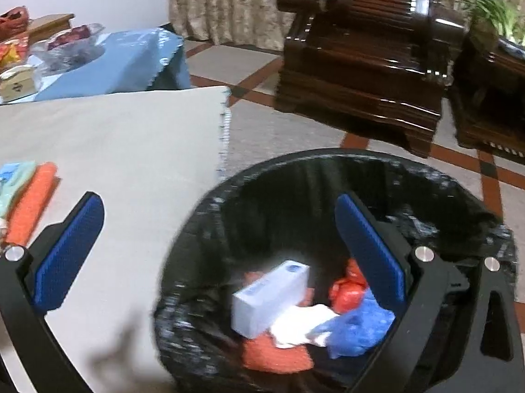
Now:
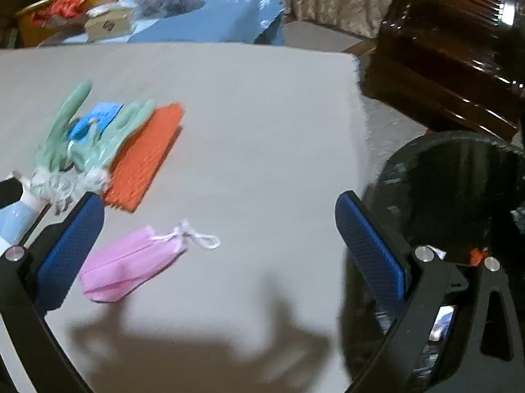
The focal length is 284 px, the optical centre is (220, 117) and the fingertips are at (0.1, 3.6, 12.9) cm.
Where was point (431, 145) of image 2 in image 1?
[263, 172]
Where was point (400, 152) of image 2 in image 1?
[225, 184]
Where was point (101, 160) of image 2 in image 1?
out of view
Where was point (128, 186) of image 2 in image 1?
[19, 230]
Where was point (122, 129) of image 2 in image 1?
[13, 186]
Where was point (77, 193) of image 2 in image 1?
out of view
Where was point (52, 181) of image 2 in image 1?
out of view
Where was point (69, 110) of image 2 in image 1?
out of view
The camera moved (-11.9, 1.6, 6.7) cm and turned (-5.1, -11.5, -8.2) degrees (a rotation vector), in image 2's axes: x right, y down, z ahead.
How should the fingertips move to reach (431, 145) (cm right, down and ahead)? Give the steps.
Same point in image 1: (263, 172)
Lens distortion: too large to triangulate
Depth ~ 23.5 cm
Right of the camera ~ 22.1 cm
Down from the camera ~ 2.9 cm
From the fingertips = (right, down, depth) - fingertips = (22.1, 2.9, 23.5) - (0.1, 3.6, 12.9) = (22.0, -0.7, 10.6) cm
Between the fingers? no
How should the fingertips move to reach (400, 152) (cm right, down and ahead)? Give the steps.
Same point in image 1: (225, 184)
Lens distortion: too large to triangulate
Depth ~ 23.2 cm
Right of the camera ~ 17.4 cm
Down from the camera ~ 3.4 cm
From the fingertips = (right, down, depth) - fingertips = (17.4, 3.4, 23.2) - (0.1, 3.6, 12.9) = (17.3, -0.2, 10.3) cm
Between the fingers? no
